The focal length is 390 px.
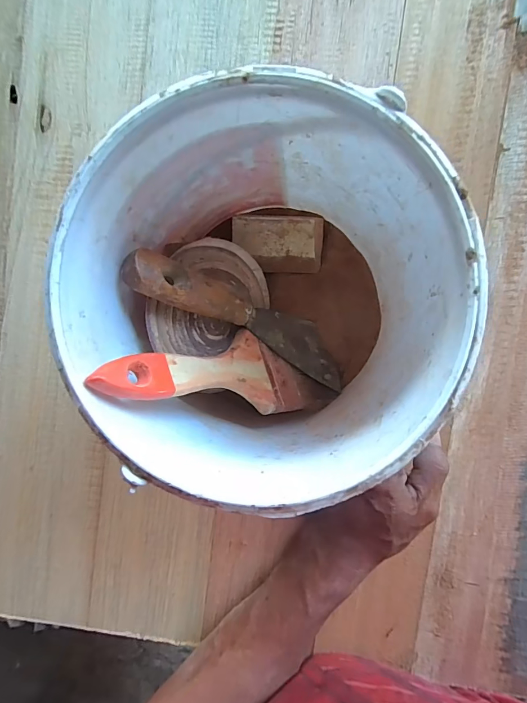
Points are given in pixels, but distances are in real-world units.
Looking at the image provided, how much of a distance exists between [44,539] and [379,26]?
54.9 centimetres

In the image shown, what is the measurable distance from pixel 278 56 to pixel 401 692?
1.680 ft

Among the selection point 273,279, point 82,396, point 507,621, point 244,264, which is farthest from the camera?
point 507,621

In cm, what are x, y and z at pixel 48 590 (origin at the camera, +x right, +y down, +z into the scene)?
(-20.8, 23.1, 37.5)

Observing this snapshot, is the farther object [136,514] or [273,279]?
[136,514]

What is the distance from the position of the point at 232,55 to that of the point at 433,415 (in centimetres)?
34.9

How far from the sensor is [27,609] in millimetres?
379

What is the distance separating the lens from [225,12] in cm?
33.5

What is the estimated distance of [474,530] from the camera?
0.346 m

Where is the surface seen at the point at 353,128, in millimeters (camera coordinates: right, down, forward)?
(40, -98, 170)

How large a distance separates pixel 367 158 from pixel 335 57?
0.212m

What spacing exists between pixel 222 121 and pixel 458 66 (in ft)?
0.860

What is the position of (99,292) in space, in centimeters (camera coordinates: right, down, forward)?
(-8.5, -3.1, 20.2)

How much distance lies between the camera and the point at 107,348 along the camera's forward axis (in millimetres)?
204

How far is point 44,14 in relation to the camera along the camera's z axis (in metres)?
0.349

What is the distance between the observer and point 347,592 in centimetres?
29.9

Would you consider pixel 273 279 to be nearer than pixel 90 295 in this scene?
No

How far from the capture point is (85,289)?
18.8 cm

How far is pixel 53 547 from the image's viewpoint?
371mm

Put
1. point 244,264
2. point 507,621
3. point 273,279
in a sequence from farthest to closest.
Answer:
point 507,621 → point 273,279 → point 244,264

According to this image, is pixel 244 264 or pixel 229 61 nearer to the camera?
pixel 244 264

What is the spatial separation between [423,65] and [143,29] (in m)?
0.245

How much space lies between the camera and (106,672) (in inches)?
49.69
